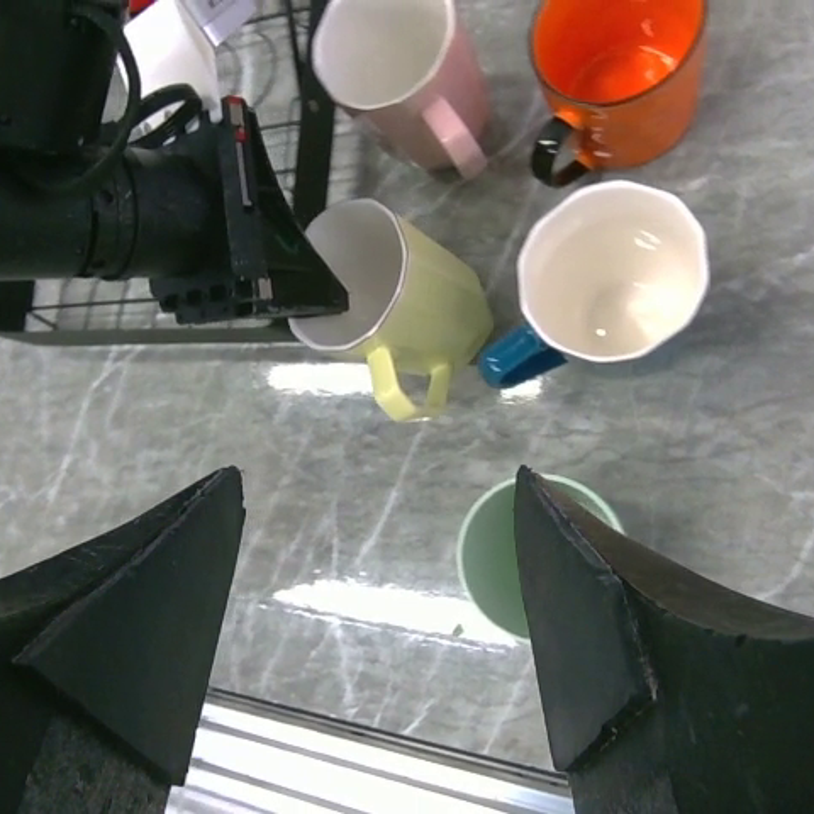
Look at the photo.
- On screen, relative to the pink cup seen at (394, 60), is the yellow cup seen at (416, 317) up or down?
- down
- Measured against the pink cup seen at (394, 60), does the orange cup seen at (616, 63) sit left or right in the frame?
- right
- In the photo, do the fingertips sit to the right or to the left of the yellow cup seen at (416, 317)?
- left
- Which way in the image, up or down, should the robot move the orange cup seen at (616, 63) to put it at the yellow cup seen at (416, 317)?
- down
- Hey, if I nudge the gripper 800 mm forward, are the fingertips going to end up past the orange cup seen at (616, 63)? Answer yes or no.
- yes
